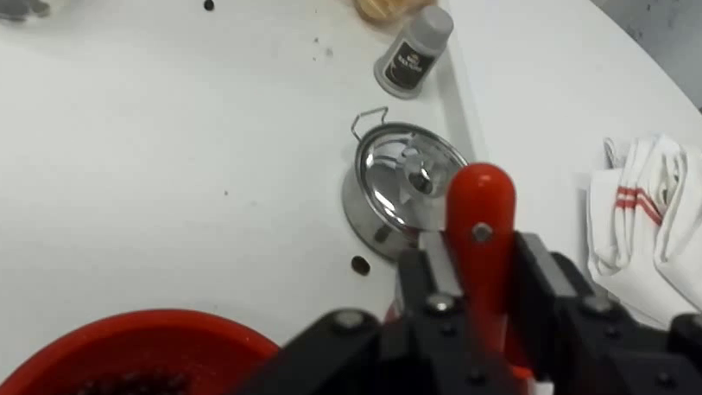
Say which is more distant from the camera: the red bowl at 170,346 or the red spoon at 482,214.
the red bowl

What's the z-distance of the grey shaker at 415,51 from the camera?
0.491 m

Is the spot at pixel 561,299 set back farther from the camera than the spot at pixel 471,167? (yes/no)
no

